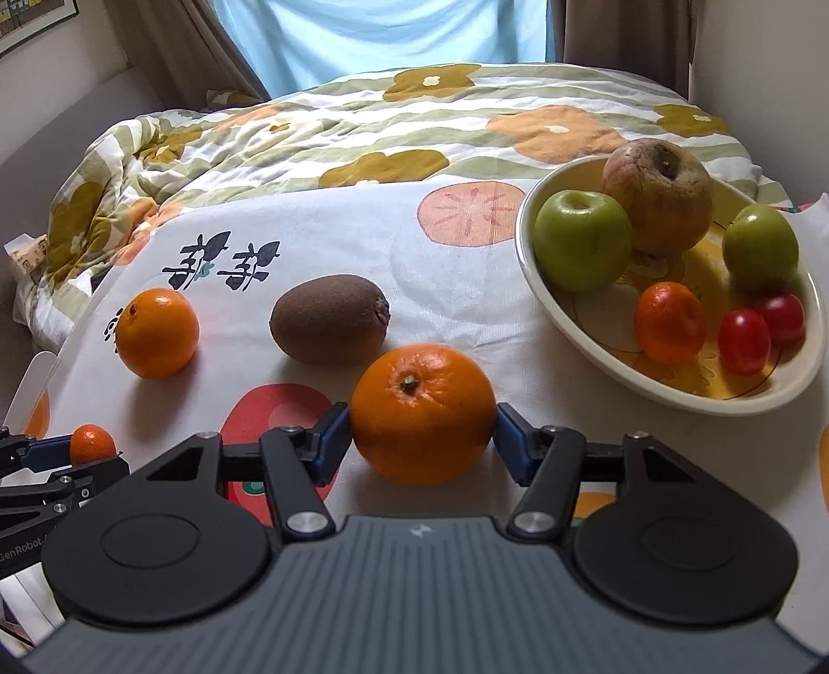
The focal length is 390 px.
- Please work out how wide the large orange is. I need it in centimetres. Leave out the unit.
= 4.9
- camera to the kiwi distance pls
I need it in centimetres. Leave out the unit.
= 18.5
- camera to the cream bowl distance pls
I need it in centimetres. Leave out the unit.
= 15.1
